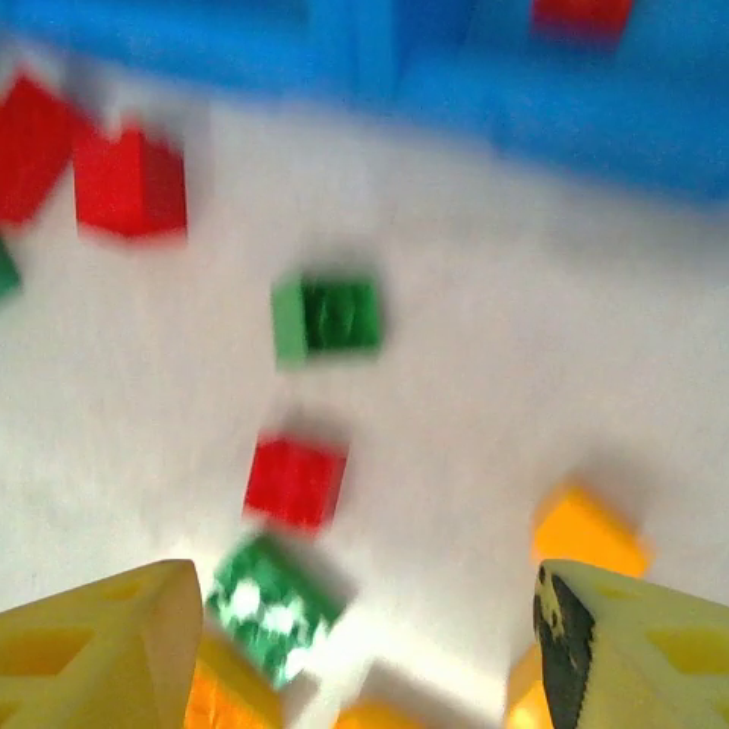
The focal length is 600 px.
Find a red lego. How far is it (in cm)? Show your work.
Pixel: (295, 474)
Edge pixels: (251, 473), (337, 493)
Size in the image = √((337 - 251)² + (493 - 473)²) = 88 px
True size ≈ 3.4 cm
Distance = focal length × true size / size in the image = 600 × 3.4 / 88 = 23.2 cm
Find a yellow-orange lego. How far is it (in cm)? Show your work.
Pixel: (579, 530)
Edge pixels: (537, 518), (632, 532)
Size in the image = √((632 - 537)² + (532 - 518)²) = 96 px
True size ≈ 2.9 cm
Distance = focal length × true size / size in the image = 600 × 2.9 / 96 = 18.1 cm
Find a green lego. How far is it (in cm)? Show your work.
Pixel: (271, 608)
Edge pixels: (224, 561), (312, 649)
Size in the image = √((312 - 224)² + (649 - 561)²) = 124 px
True size ≈ 4.8 cm
Distance = focal length × true size / size in the image = 600 × 4.8 / 124 = 23.2 cm
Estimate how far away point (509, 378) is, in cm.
22.1
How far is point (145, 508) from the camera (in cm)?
26.5
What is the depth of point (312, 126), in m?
0.243
